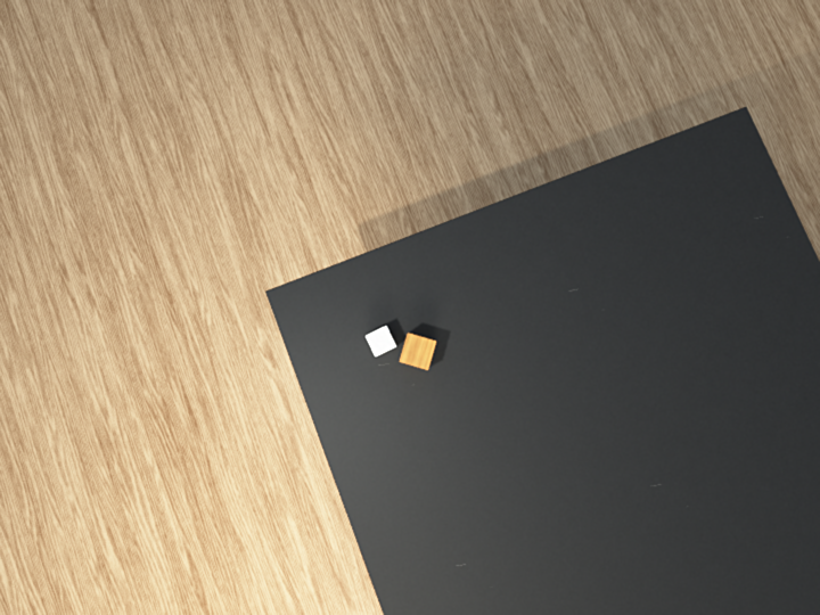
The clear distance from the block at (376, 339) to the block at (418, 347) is 12 millimeters.
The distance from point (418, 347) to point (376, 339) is 73 millimeters.
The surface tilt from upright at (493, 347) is 90 deg.
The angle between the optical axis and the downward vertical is 5 deg.
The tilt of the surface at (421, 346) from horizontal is 0 deg.
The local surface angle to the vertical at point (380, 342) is 90 deg.
